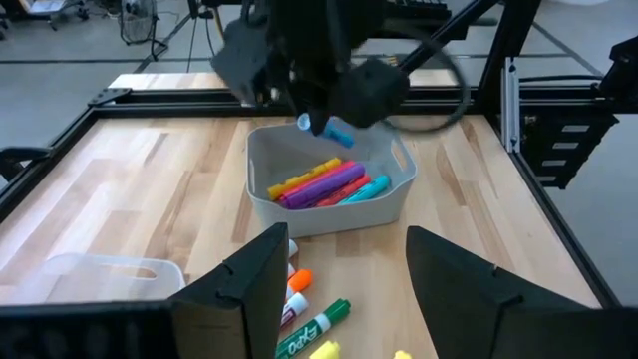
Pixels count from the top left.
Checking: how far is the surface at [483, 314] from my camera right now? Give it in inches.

2.5 in

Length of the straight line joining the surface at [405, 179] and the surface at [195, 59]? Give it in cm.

289.4 cm

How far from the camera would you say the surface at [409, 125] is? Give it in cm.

56.7 cm

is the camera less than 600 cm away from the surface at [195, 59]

yes

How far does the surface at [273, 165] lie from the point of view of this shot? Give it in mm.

468 mm

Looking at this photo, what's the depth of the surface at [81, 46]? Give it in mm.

3057 mm

